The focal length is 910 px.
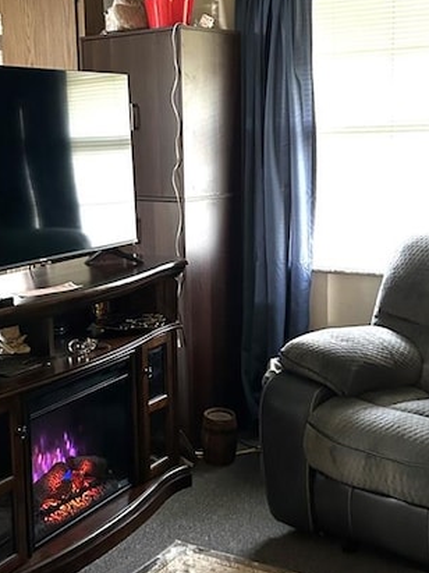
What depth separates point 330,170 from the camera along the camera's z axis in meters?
4.26

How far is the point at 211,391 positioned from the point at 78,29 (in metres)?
1.81

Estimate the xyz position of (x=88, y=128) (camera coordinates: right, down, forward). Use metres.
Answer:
(-0.47, -0.59, 3.37)

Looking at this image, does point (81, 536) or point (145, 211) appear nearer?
point (81, 536)

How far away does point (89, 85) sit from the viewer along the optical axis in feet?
11.1

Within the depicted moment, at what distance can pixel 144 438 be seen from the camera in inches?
139

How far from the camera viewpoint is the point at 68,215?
3269 mm

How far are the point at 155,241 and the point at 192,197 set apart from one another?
0.84 feet

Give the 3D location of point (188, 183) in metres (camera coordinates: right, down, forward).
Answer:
(-0.11, -0.45, 3.93)

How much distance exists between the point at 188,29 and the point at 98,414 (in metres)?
1.66

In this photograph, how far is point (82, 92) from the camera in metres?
3.34

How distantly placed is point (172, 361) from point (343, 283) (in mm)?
1030

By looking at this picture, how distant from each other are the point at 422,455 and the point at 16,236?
1.47 m

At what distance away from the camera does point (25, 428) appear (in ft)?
9.43

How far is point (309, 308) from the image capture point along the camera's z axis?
4.30 m

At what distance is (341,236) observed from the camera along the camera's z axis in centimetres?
429

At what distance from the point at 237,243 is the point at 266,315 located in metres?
0.38

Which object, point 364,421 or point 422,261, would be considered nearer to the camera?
point 364,421

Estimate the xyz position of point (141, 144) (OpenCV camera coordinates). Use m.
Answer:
(-0.32, -0.62, 3.95)

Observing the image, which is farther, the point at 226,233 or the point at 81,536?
the point at 226,233

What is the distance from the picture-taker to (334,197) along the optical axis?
168 inches
